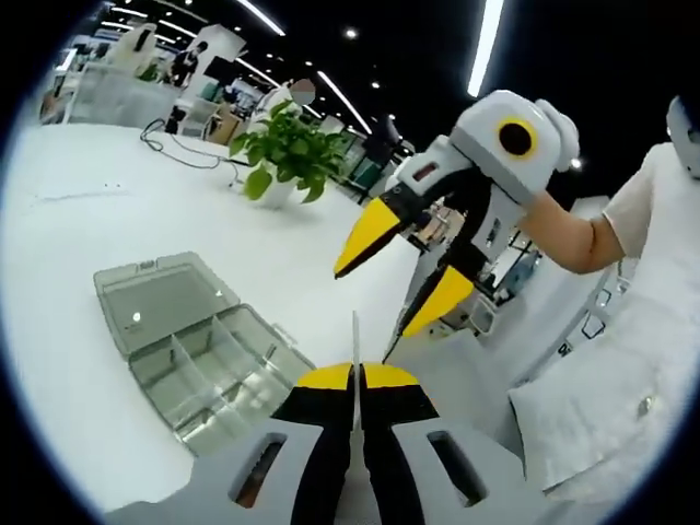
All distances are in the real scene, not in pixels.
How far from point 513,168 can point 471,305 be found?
2742 mm

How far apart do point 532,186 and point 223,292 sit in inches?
12.80

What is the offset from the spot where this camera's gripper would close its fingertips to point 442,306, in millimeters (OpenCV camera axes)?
(44, -34, 3)

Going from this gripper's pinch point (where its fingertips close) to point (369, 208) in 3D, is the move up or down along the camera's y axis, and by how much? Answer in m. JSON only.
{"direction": "up", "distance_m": 0.089}

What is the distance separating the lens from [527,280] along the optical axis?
220.0 centimetres

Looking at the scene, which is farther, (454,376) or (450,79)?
(450,79)

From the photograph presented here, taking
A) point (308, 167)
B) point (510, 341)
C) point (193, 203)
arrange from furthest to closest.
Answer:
point (510, 341) > point (308, 167) > point (193, 203)

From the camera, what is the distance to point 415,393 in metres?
0.074

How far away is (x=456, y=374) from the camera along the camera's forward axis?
0.821ft

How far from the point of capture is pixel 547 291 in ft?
5.573

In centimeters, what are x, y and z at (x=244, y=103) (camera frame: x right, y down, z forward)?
(-243.1, -346.6, 374.7)

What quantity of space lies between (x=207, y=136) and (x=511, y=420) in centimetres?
357.4

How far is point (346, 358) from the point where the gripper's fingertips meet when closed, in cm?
23.6

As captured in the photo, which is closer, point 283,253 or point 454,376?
point 454,376

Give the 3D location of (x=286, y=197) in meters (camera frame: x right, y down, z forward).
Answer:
(-0.218, -0.202, 0.685)

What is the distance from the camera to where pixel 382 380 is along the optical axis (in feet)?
0.285

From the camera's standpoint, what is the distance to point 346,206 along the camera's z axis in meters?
1.423

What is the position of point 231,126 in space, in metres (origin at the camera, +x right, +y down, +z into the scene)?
(-2.361, -2.573, 3.375)

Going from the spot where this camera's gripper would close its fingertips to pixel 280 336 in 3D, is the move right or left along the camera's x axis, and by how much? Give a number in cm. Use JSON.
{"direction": "left", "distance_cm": 8.7}

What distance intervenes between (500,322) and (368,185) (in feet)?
6.567

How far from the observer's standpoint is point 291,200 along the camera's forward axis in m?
0.855

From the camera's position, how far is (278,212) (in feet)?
2.196

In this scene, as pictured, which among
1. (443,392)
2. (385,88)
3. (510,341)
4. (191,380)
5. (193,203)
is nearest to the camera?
(191,380)

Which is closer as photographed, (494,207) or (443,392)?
(494,207)

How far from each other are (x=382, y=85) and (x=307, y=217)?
14.077ft

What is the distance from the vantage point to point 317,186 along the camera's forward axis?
2.081ft

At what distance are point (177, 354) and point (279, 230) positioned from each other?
0.454 metres
